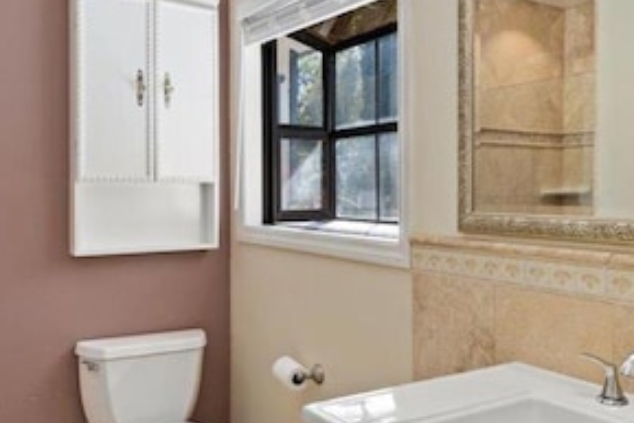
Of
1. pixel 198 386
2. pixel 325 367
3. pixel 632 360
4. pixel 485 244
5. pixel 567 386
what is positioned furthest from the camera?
pixel 198 386

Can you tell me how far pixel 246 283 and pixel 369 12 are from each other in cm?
116

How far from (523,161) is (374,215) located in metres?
1.03

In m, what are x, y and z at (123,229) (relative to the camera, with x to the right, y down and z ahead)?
(-0.75, 0.07, 2.62)

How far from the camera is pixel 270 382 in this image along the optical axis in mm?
2514

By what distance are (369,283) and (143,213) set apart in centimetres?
110

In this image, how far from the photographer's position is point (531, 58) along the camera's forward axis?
1451 mm

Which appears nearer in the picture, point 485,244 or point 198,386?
point 485,244

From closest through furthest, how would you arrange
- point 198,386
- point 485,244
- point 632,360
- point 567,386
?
point 632,360, point 567,386, point 485,244, point 198,386

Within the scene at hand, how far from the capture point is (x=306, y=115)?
2.74m

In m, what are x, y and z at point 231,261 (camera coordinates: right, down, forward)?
(-0.35, 0.21, 2.80)

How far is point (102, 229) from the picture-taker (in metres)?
2.57

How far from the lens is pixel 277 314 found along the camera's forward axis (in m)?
2.45

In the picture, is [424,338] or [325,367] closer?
[424,338]

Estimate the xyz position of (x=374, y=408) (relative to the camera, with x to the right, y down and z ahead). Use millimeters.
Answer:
(105, 358, 1208)

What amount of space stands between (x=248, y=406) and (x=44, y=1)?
1716mm

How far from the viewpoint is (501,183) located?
5.03 ft

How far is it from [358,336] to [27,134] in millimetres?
1395

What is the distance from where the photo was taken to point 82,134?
2.39 metres

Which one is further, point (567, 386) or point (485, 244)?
point (485, 244)

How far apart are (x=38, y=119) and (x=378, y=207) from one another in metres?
1.27

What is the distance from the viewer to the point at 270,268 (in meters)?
2.50

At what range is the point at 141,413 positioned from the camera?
2435 millimetres
